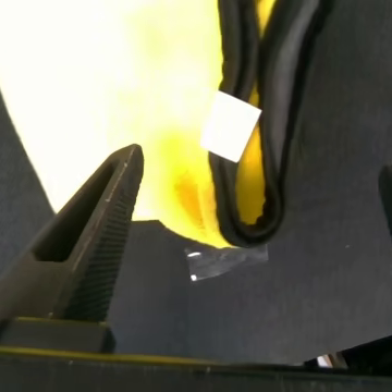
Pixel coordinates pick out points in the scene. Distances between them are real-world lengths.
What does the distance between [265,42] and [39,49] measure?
0.11m

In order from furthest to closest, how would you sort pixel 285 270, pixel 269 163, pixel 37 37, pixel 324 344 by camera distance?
pixel 324 344, pixel 285 270, pixel 269 163, pixel 37 37

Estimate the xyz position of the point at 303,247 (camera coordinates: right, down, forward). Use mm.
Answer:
(77, 37, 245)

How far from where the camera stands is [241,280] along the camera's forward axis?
0.25 meters

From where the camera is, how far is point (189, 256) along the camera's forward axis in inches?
9.40

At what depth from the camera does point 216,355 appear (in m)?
0.28

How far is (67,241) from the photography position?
0.299 feet

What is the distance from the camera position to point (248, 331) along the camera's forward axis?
27.3cm

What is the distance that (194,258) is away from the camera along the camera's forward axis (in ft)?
0.79

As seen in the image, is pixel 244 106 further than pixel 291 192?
No

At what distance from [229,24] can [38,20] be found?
9.2cm

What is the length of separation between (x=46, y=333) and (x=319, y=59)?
19.1 cm

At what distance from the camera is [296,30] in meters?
0.18

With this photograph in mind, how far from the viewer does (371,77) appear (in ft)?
0.66

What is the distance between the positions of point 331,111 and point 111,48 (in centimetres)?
12.9

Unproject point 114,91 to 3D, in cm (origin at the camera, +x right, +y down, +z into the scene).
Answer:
(-4.2, -5.5, 18.8)

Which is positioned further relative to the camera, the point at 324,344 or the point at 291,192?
the point at 324,344
